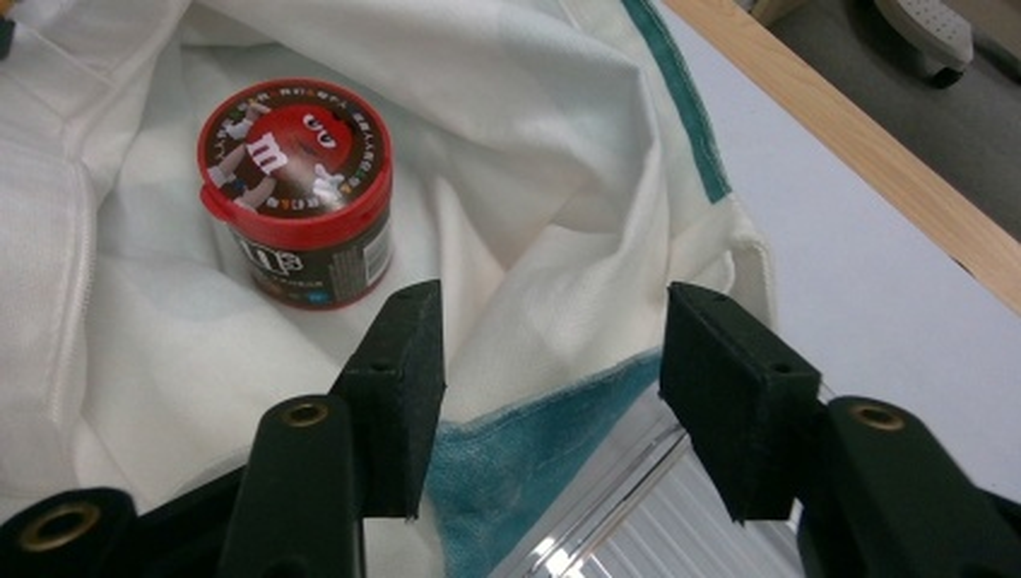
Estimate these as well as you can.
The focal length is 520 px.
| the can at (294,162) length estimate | 9 centimetres |
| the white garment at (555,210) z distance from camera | 22 centimetres |
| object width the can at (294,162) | 6 centimetres |
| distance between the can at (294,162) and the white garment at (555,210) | 10 centimetres |
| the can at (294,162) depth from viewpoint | 17 centimetres |
